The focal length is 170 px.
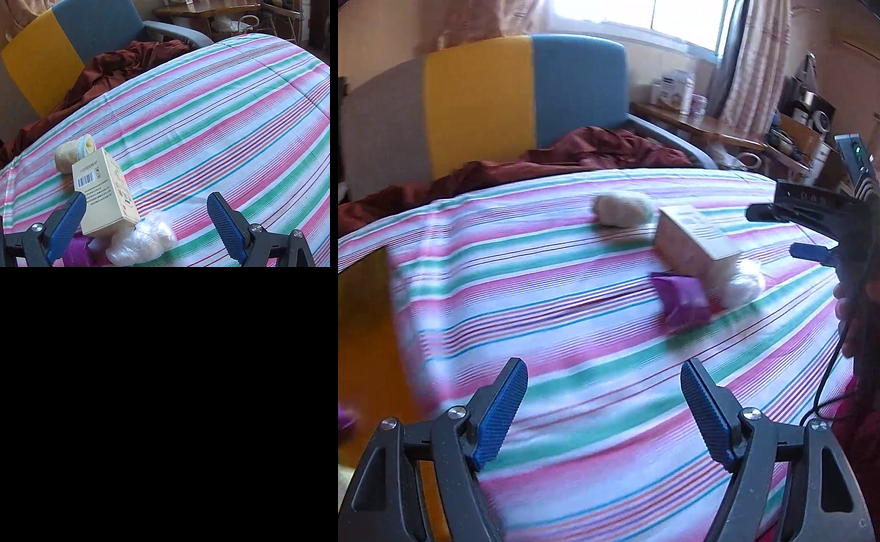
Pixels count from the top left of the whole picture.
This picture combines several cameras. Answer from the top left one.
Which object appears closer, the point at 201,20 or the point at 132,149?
the point at 132,149

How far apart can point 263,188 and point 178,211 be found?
104 millimetres

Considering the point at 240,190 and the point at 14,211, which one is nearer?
the point at 240,190

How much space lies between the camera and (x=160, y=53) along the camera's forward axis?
49.2 centimetres

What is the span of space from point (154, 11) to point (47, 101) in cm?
88.9

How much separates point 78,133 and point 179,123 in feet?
0.658

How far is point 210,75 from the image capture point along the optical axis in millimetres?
307

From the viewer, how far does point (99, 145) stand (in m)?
0.264

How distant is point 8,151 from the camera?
379 mm

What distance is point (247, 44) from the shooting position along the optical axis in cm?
36.5

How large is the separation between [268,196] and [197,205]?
85mm

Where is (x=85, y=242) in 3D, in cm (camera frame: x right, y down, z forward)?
(-8.5, 12.0, 13.8)

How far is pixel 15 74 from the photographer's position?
565mm

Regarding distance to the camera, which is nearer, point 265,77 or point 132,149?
point 132,149

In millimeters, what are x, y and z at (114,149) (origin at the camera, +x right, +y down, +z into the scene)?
(-80, 26, 251)

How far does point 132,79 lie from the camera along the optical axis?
0.376 m

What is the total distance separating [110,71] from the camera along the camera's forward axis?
1.608 feet
